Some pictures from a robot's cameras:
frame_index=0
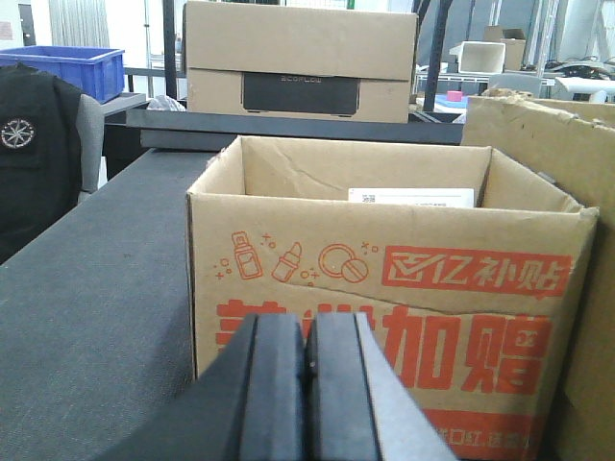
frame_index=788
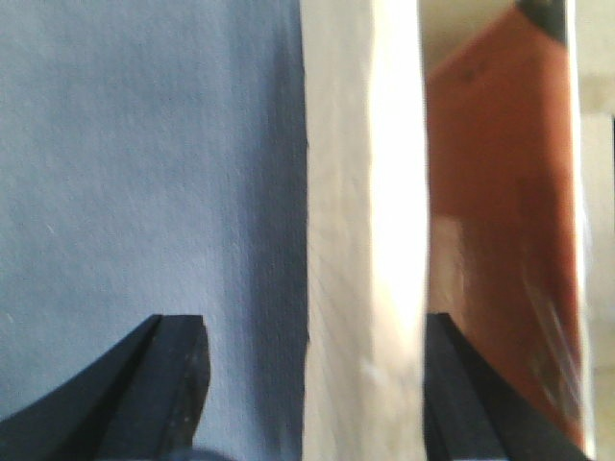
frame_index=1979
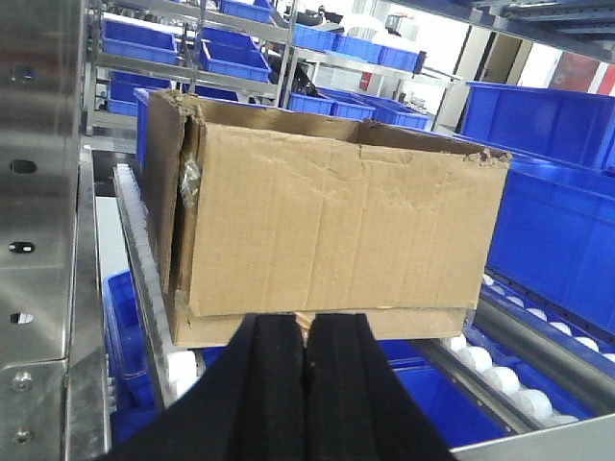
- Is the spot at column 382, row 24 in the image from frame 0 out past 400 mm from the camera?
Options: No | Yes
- Yes
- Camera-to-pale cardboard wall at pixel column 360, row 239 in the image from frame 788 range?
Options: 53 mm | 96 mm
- 96 mm
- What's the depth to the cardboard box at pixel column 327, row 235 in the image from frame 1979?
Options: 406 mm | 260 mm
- 406 mm
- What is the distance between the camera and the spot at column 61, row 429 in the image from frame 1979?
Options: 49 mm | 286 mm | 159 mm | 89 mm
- 286 mm
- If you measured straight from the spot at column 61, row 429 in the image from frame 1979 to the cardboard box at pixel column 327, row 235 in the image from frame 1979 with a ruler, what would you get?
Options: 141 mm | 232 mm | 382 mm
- 232 mm
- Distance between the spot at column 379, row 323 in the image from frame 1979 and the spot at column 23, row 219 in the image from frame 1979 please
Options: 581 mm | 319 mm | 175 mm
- 319 mm
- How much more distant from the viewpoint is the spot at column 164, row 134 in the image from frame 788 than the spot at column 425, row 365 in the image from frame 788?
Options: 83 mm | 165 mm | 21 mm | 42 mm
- 165 mm
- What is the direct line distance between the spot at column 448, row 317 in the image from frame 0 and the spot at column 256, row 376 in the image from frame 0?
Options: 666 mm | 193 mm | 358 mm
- 193 mm
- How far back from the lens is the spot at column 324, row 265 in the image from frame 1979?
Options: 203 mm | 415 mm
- 415 mm
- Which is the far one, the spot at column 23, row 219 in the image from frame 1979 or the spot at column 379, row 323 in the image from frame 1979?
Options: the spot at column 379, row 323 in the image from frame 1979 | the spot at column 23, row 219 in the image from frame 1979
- the spot at column 379, row 323 in the image from frame 1979
